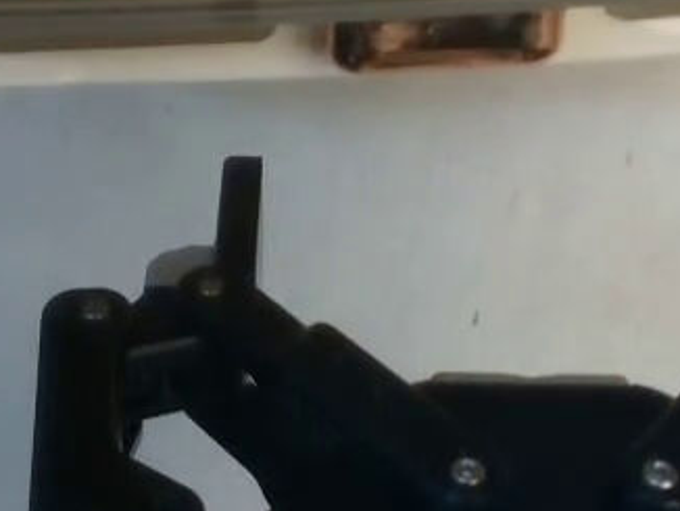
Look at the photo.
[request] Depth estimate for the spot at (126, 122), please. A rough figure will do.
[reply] Approx. 41 cm
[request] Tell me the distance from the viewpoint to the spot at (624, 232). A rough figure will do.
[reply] Approx. 42 cm
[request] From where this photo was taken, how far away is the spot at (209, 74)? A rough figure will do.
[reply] Approx. 40 cm
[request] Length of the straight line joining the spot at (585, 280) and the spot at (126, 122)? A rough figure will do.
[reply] Approx. 16 cm
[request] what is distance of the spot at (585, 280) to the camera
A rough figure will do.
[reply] Approx. 43 cm
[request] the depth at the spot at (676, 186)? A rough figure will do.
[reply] Approx. 41 cm
